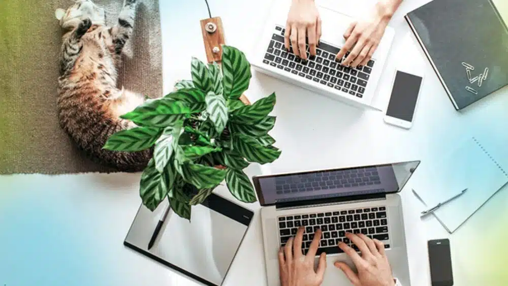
What's the straight distance from the black pen near <158, 227> over to the spot at pixel <439, 224>? Reply in plain English.
Answer:
About 2.3 ft.
What's the straight distance from the potted plant near <200, 136> over to the stylus pen near <442, 203>? Reply in plain English.
Answer:
About 2.3 ft.
What's the straight distance from the white smartphone near <403, 98> over to the open laptop keyboard near <318, 65>? Reply in plain English.
Answer:
About 0.8 ft.
What's the straight distance from the spot at pixel <294, 48> over to the spot at pixel <415, 60>? Reply in plain English.
Answer:
About 1.1 ft.
Which is farther out, the potted plant or the open laptop keyboard near <318, 65>? Reply in plain English.
Answer:
That's the open laptop keyboard.
What distance is the black pen near <158, 227> from the camera at? Reply in plain English.
Answer:
It's about 5.6 ft away.
What's the range from the camera to the stylus pen near <442, 203>? Reply in plain English.
Answer:
About 5.6 ft.
What's the range from the camera to the white smartphone near <403, 98>? Reply in plain English.
Answer:
Roughly 5.7 ft from the viewpoint.
